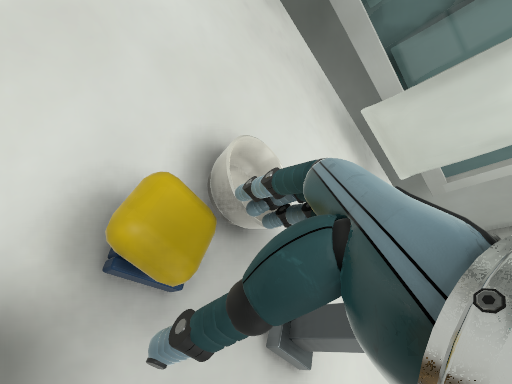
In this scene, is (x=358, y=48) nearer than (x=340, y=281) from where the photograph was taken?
No

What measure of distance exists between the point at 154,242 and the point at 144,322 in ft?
0.235

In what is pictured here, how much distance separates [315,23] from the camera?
100.6cm

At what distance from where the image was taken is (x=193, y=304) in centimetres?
20.4

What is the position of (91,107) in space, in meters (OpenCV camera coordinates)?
(-0.115, -0.059, 0.193)

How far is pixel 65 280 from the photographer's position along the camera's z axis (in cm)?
15.0

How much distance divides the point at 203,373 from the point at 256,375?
0.056 metres

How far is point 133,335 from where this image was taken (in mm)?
167

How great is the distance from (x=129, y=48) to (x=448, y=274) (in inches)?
10.66

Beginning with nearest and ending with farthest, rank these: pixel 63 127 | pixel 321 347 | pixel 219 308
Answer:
pixel 219 308 → pixel 63 127 → pixel 321 347

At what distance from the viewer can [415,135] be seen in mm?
554

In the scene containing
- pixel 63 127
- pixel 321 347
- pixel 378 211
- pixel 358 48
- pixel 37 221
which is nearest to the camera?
pixel 378 211

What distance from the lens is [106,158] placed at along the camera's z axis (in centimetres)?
18.9

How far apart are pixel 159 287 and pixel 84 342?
0.048 m

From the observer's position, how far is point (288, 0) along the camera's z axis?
97.8 cm

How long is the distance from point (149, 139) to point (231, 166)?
0.084m

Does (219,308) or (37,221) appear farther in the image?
(37,221)

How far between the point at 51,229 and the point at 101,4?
192mm

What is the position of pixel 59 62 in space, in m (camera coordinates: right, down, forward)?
(-0.132, -0.087, 0.186)

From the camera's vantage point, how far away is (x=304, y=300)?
0.261 feet

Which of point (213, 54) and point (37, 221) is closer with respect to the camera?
point (37, 221)

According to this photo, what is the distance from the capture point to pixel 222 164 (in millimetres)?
227

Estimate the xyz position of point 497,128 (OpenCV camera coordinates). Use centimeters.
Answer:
(43.1, -11.3, 49.4)
